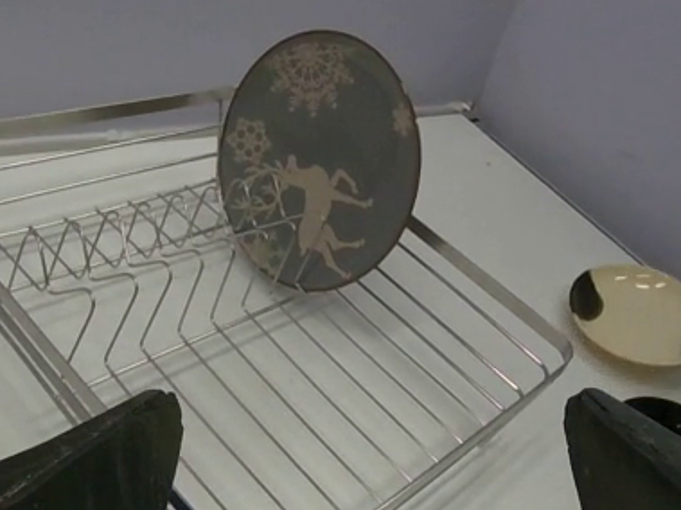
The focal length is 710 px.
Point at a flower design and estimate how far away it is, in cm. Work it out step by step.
Location: (313, 69)
Edge pixels: (307, 42), (316, 112)
Size in the image = √((316 − 307)² + (112 − 42)²) = 71 px
Physical size ≈ 5.5 cm
Depth = focal length × physical size / size in the image = 710 × 5.5 / 71 = 55.0 cm
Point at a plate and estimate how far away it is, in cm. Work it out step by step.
Location: (317, 164)
Edge pixels: (318, 31), (318, 290)
Size in the image = 290 − 31 = 259 px
Physical size ≈ 21.0 cm
Depth = focal length × physical size / size in the image = 710 × 21.0 / 259 = 57.6 cm
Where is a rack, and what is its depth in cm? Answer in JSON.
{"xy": [329, 403], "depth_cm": 55.9}
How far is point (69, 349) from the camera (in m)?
0.518
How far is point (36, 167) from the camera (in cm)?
65.4
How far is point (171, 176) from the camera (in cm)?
70.8
